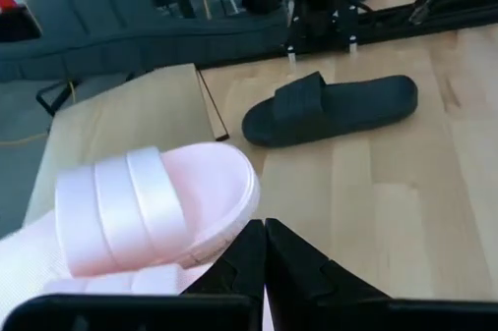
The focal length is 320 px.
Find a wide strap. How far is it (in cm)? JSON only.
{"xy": [119, 215], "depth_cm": 18.7}
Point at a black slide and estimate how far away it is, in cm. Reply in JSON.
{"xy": [316, 111], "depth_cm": 40.8}
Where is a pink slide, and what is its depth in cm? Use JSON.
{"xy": [155, 207], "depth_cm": 18.8}
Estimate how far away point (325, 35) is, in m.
0.565
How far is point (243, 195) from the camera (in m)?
0.206
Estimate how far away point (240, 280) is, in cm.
6.4
